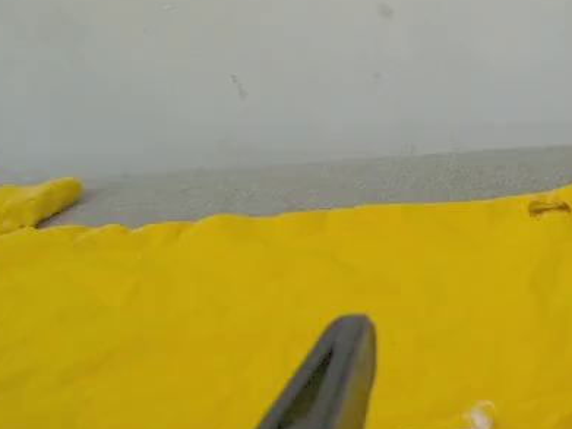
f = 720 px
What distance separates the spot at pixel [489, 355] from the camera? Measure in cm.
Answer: Roughly 26.4 centimetres
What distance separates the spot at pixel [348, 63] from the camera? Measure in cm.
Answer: Roughly 55.8 centimetres
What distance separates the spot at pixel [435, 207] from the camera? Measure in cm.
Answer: Roughly 35.9 centimetres
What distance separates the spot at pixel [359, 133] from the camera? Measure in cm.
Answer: Roughly 59.5 centimetres
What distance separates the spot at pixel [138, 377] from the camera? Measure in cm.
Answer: Roughly 31.4 centimetres
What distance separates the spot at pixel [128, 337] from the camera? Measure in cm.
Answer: Roughly 33.8 centimetres
